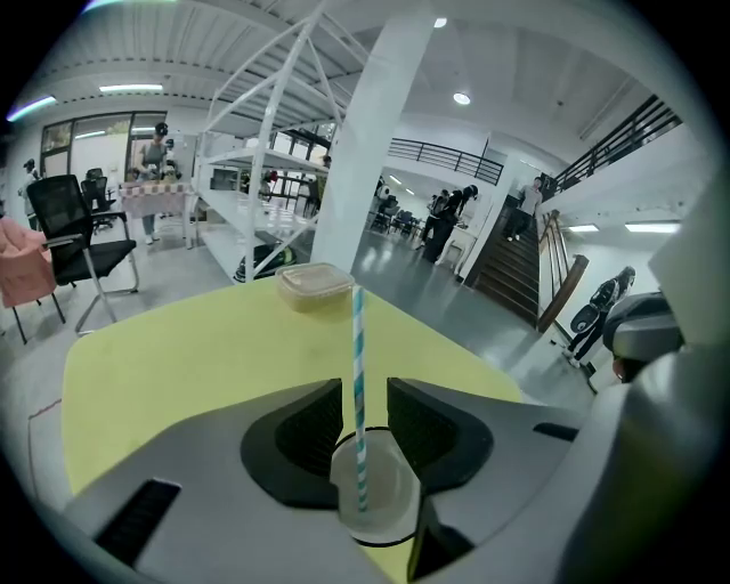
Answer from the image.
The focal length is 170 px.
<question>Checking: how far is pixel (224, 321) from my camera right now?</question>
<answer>0.24 m</answer>
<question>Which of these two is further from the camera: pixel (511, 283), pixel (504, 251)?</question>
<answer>pixel (504, 251)</answer>
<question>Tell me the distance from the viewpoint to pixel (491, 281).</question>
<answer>2.38 m</answer>
